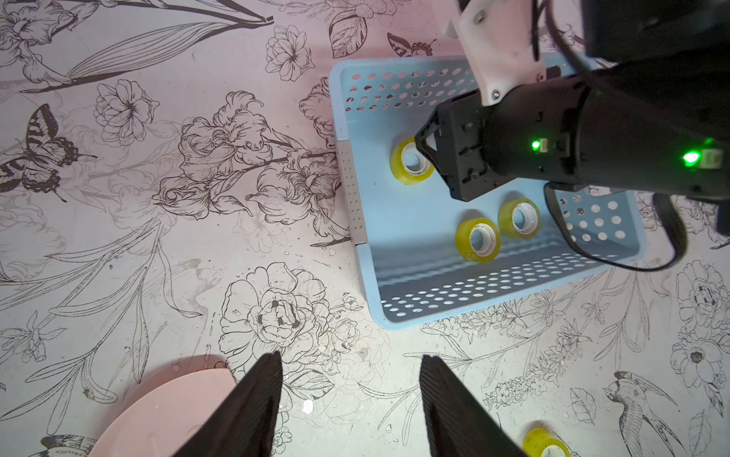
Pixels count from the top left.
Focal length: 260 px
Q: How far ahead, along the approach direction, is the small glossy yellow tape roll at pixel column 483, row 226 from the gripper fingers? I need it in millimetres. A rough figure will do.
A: About 203 mm
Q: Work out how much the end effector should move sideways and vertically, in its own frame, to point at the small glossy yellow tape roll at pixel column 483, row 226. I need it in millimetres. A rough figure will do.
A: Right: 152 mm / down: 48 mm
